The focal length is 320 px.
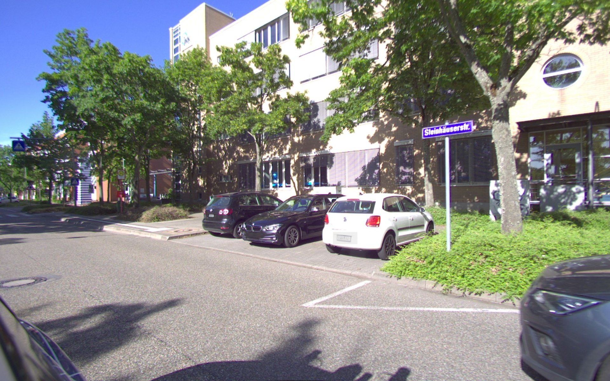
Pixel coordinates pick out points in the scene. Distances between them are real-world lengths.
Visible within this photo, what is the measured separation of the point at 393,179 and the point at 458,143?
4.00 meters

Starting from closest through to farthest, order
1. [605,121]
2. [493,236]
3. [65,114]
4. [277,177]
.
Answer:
[493,236]
[605,121]
[65,114]
[277,177]

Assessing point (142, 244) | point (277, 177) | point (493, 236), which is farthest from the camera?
point (277, 177)

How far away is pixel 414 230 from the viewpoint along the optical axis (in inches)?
314

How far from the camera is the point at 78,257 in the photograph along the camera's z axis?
8.07 metres

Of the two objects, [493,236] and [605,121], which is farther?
[605,121]

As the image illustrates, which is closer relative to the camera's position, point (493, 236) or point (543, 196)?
point (493, 236)

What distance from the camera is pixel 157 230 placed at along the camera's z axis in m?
13.8

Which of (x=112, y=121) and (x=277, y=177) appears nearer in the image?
(x=112, y=121)

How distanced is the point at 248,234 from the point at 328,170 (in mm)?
13380

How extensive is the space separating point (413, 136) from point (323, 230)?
1251 centimetres

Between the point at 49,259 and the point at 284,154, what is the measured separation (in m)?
18.2

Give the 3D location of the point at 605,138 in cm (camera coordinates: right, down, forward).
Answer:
(1419, -232, 1476)

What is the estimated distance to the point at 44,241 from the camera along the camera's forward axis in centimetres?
1162

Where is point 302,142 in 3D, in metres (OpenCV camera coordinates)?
(0.19, -3.37, 23.52)

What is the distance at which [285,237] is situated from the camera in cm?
877

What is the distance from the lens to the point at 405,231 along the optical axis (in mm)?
7523

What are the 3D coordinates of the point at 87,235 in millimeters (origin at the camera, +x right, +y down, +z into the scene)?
(-9135, 1941, 13624)

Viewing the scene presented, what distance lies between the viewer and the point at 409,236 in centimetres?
762

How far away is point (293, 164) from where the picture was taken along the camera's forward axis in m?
24.2

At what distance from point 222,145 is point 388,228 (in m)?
25.9

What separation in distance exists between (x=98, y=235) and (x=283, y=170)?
13.8 metres

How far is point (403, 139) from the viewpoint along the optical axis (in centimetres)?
1835
